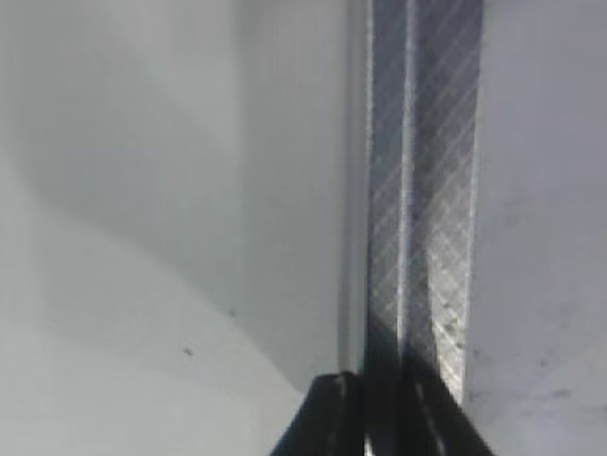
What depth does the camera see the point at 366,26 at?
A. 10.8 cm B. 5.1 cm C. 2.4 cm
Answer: A. 10.8 cm
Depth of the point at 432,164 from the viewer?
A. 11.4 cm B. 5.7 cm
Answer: A. 11.4 cm
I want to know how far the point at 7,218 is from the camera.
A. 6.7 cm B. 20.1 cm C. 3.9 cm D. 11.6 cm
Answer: D. 11.6 cm
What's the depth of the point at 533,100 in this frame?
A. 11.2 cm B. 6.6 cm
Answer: A. 11.2 cm
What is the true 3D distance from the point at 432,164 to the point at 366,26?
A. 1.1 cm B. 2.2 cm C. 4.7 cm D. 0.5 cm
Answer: B. 2.2 cm
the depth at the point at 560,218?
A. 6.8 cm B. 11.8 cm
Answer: B. 11.8 cm
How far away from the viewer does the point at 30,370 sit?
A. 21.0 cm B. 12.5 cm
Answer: B. 12.5 cm
